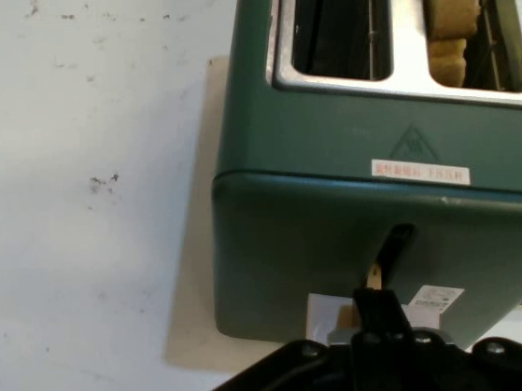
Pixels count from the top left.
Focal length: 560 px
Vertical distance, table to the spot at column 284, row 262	11.1 cm.
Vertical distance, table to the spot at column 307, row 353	16.9 cm.
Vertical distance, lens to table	30.2 cm.
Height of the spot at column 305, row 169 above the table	15.8 cm.
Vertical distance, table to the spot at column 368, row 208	15.2 cm.
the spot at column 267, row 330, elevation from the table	2.6 cm.
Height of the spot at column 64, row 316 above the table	0.0 cm.
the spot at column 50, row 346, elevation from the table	0.0 cm.
